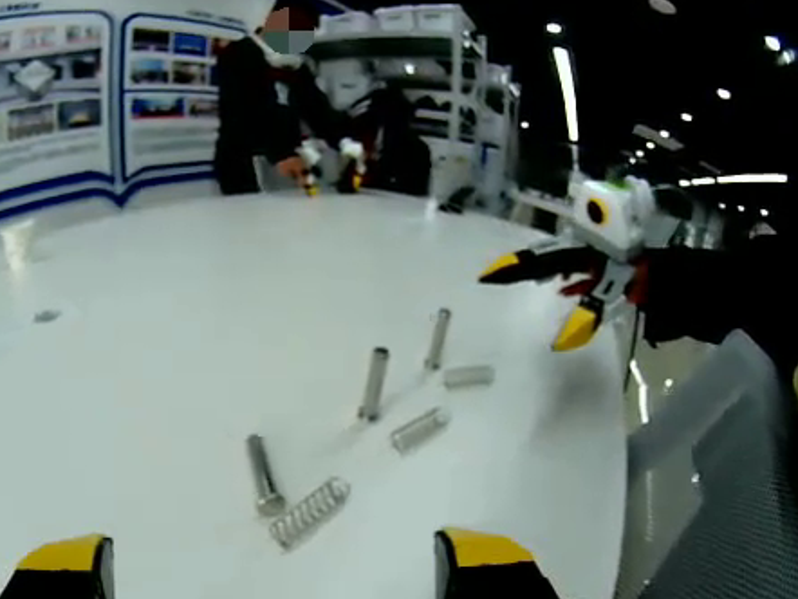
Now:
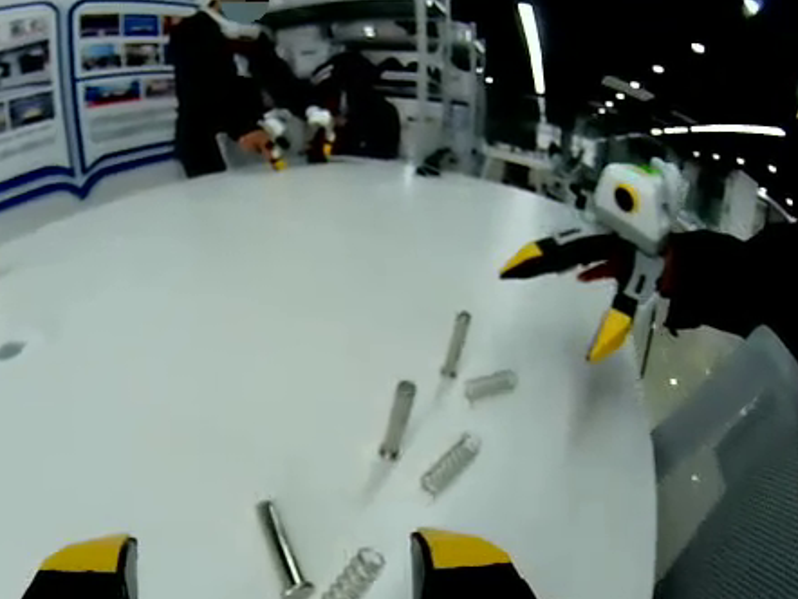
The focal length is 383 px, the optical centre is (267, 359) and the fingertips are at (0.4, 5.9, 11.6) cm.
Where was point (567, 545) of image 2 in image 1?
[530, 511]
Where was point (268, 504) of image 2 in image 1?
[254, 437]
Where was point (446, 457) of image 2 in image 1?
[416, 422]
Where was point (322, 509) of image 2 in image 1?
[301, 449]
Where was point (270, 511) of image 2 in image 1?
[256, 443]
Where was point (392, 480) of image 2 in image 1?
[367, 437]
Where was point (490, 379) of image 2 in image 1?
[468, 370]
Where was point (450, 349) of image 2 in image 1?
[433, 343]
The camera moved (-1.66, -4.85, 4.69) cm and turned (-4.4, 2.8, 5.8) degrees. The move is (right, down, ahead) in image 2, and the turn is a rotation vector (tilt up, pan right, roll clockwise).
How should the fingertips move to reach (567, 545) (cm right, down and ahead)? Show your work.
In image 1: (530, 511)
Lens distortion: too large to triangulate
Depth ~ 16.1 cm
Right of the camera ~ 18.6 cm
Down from the camera ~ 11.5 cm
Offset = (right, down, depth) - fingertips = (18.6, 11.5, 16.1) - (0.4, 5.9, 11.6) = (18.2, 5.6, 4.5) cm
Between the fingers? no
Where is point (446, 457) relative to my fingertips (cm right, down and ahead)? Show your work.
In image 1: (416, 422)
Lens distortion: too large to triangulate
Depth ~ 21.9 cm
Right of the camera ~ 11.4 cm
Down from the camera ~ 6.2 cm
Offset = (right, down, depth) - fingertips = (11.4, 6.2, 21.9) - (0.4, 5.9, 11.6) = (11.0, 0.3, 10.3) cm
Between the fingers? no
